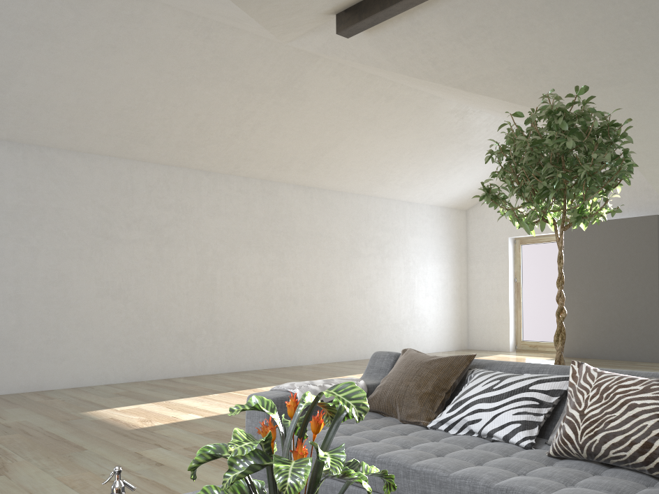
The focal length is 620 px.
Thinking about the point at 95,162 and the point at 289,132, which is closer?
the point at 95,162

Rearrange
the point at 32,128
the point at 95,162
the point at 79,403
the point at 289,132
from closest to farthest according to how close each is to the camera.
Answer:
the point at 79,403, the point at 32,128, the point at 95,162, the point at 289,132

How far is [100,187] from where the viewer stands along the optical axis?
25.6ft

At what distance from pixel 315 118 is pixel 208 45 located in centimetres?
196

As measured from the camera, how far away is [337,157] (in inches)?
361

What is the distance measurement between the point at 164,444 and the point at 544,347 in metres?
8.35

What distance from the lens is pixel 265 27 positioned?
5.71m

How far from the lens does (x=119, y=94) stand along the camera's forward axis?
22.7 feet

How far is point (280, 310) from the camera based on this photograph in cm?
928

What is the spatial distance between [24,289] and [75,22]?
2993 millimetres

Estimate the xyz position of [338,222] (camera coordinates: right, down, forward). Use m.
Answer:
(0.15, -0.40, 10.12)

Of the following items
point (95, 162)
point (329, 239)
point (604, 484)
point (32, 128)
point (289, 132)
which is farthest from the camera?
point (329, 239)

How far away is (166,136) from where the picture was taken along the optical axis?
7.78 m

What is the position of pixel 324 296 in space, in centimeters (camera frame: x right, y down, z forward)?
(-8, 79, 983)

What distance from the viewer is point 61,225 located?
747cm

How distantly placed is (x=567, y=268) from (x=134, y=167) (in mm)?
6873

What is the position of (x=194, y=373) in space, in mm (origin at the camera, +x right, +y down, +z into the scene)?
(-1797, 1696, 8345)

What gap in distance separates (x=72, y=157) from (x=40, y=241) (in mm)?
1067

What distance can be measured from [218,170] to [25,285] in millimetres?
2852

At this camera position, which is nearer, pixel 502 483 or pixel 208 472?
pixel 502 483

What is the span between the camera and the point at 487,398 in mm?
2472

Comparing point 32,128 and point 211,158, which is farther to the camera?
point 211,158

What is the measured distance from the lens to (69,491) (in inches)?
128
